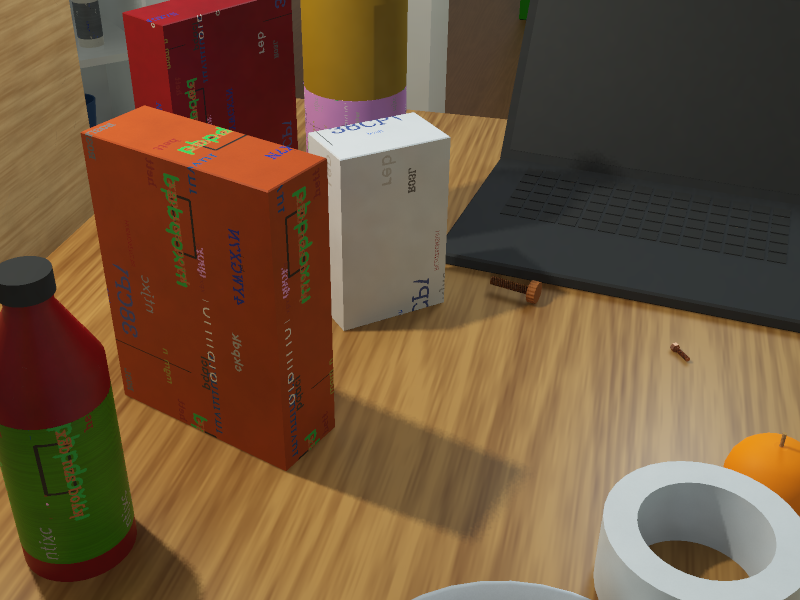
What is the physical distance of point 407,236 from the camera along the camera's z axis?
0.794m

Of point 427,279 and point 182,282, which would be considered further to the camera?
point 427,279

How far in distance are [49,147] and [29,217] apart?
0.312 ft

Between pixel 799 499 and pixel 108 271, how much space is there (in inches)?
18.30

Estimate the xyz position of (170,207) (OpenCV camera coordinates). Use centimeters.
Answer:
(-14.0, -5.6, 60.9)

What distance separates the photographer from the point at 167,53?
86.7 cm

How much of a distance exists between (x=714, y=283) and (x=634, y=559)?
38.0 centimetres

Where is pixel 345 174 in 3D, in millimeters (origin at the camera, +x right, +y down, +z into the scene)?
(-40, -93, 737)

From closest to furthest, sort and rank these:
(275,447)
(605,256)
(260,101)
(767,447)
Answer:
(767,447) < (275,447) < (605,256) < (260,101)

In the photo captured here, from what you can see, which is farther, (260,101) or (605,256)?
(260,101)

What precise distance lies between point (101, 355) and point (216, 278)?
0.098 meters

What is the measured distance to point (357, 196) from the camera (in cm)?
75.1

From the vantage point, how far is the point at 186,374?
0.680m

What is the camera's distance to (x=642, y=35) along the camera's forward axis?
102.8cm

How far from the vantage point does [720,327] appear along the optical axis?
0.821m

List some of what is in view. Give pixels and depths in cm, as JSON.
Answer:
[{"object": "box", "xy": [217, 278], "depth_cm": 61.5}]

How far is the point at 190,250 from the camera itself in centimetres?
61.7

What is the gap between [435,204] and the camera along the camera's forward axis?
2.598ft
